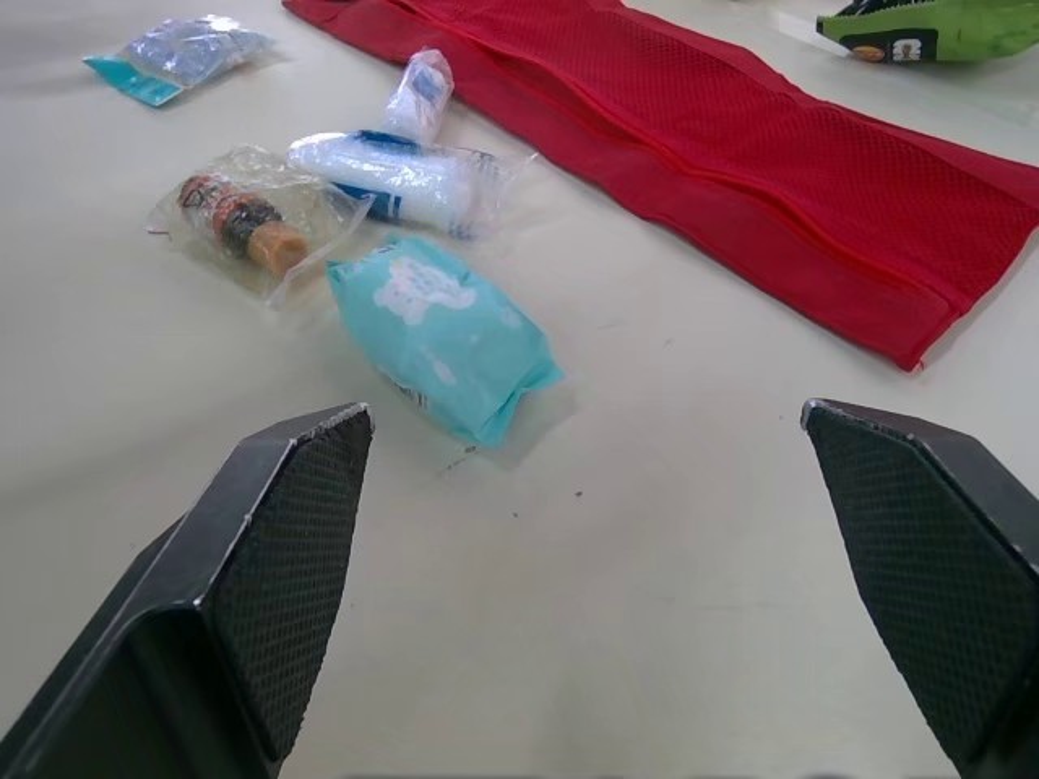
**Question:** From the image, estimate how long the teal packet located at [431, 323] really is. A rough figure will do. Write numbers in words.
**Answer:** Eight centimetres.

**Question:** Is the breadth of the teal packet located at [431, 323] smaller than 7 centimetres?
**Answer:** Yes.

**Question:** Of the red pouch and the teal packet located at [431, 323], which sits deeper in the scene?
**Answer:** The red pouch.

